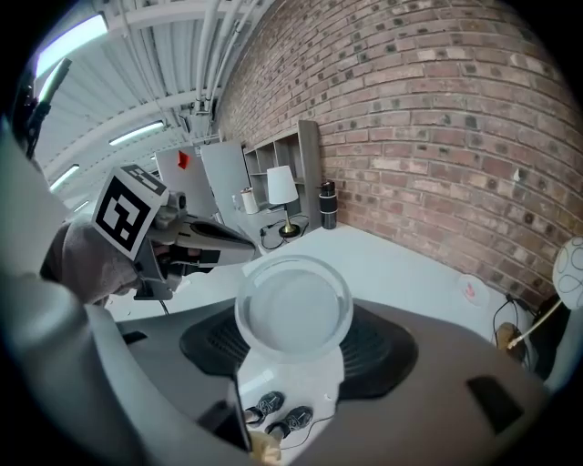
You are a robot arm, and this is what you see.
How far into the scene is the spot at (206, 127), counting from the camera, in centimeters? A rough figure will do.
283 centimeters.
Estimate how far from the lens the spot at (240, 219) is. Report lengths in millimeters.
Maybe 1128 millimeters.
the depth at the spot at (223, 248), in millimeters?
I'd estimate 152 millimeters.
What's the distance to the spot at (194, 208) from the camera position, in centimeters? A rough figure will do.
Depth: 130 centimeters.
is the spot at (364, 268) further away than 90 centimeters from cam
No
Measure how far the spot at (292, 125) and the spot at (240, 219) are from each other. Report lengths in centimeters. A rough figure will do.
The distance is about 83 centimeters.
